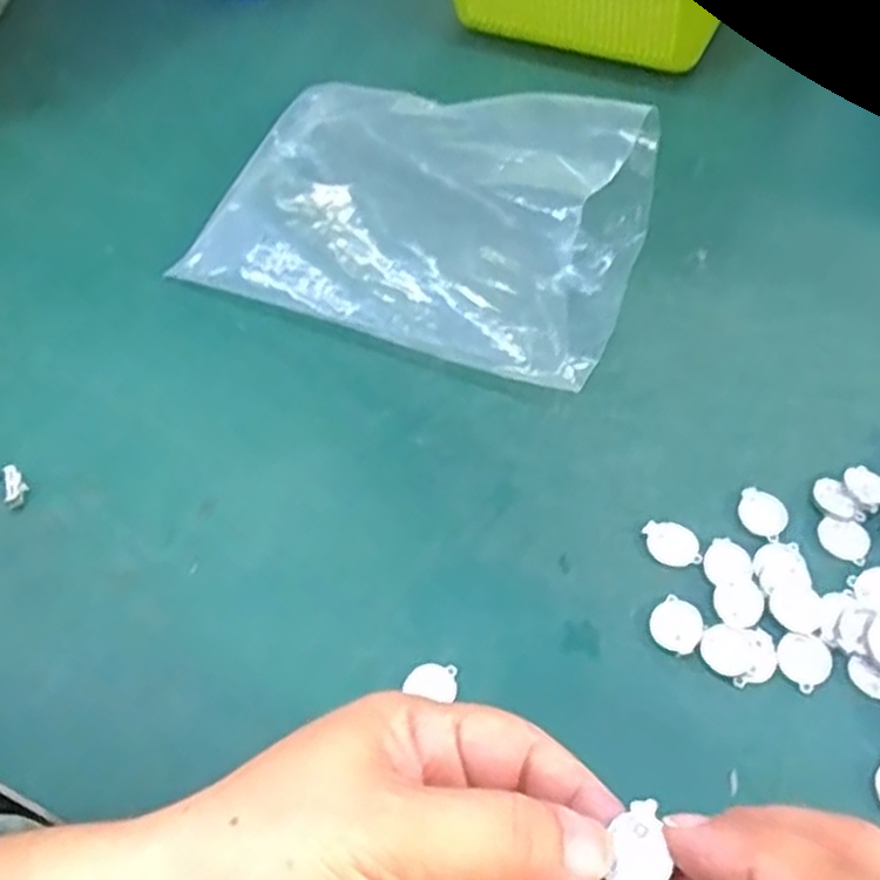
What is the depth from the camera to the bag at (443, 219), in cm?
37.8
